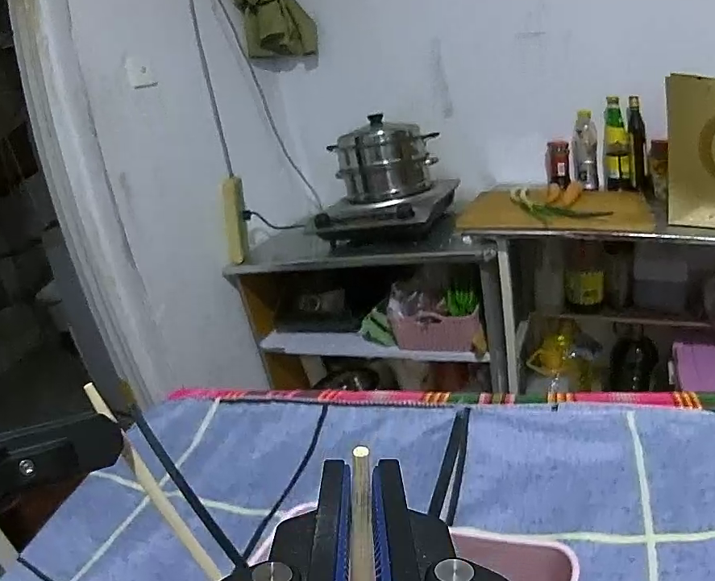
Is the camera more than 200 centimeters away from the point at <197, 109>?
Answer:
No.
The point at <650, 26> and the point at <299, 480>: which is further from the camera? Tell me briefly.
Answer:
Probably the point at <650, 26>.
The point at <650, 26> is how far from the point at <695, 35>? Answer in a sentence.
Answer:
That's roughly 13 centimeters.
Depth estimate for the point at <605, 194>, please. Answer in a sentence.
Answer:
The camera is 114 centimeters from the point at <605, 194>.
